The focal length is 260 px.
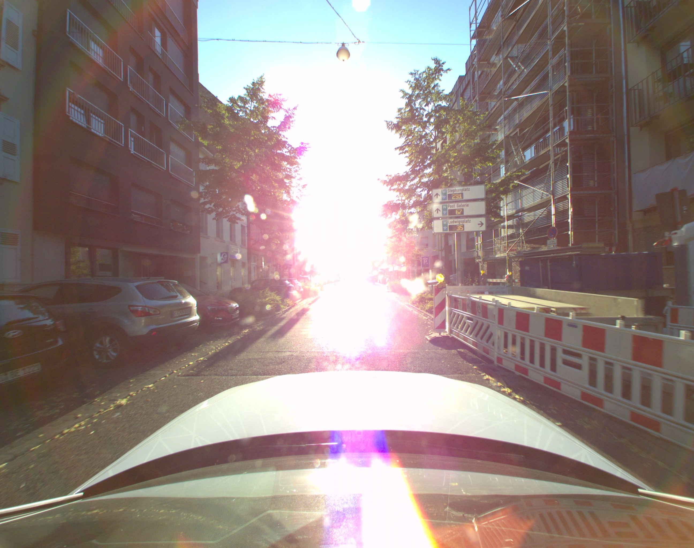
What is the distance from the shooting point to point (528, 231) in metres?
13.0

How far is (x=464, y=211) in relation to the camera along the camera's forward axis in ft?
30.5

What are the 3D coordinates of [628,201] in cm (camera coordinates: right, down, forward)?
(958, -244, 901)

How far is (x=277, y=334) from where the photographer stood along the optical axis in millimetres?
7114

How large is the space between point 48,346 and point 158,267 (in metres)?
15.5

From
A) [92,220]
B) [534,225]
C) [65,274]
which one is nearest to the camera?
[65,274]

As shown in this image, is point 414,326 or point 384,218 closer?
point 414,326

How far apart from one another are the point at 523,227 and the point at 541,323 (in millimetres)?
12083

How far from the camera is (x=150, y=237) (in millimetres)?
12909

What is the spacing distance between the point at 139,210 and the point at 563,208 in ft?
62.7

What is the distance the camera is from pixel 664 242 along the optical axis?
465cm

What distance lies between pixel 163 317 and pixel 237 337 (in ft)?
6.72

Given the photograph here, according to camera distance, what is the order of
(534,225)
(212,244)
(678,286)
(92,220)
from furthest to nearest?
1. (212,244)
2. (534,225)
3. (92,220)
4. (678,286)

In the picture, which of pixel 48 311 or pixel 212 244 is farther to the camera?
pixel 212 244

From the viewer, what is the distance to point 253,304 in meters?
10.2

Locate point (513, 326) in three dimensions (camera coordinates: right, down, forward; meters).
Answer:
(2.31, 0.77, 3.70)

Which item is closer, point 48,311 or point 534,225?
point 48,311

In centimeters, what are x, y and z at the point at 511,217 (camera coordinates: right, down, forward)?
(833, -285, 1355)

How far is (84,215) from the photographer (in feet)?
32.1

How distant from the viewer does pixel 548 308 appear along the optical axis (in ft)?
13.7

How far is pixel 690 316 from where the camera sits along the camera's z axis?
4038mm

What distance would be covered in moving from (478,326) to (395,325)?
11.0 ft

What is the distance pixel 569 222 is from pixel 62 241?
1918 centimetres
